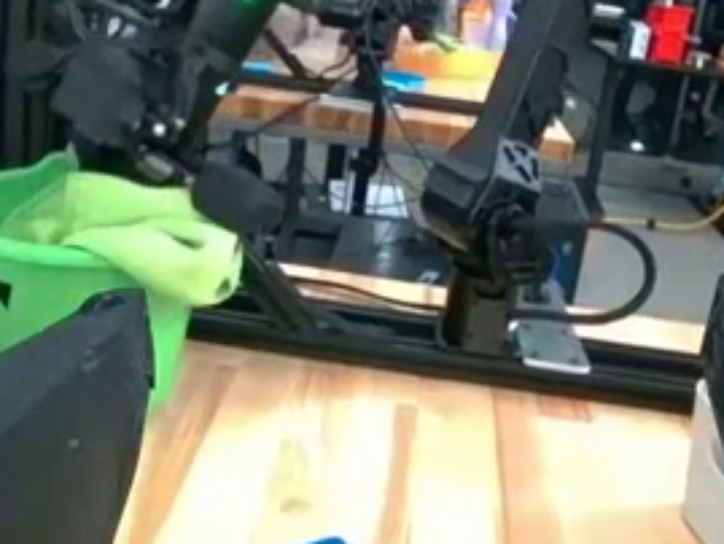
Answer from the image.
**need distance point (76, 79) to point (278, 523)
Give it in inches. Number only.**
10.4

**What's the depth to point (480, 146)? Give it in inches. Number only.**
24.6

**Point (518, 308) from point (141, 478), distance? Give it in inches. Number only.**
13.8

**How far is point (518, 308) from me, looking through this camera? Give it in inches. Number only.**
29.0

**Is point (76, 79) out past 9 inches from the camera? Answer yes or no.**
Yes.

**what depth is point (396, 510) at
Give it in inches. Number only.**
20.3

**depth of point (278, 523)
Give it in inches. Number only.**
19.3

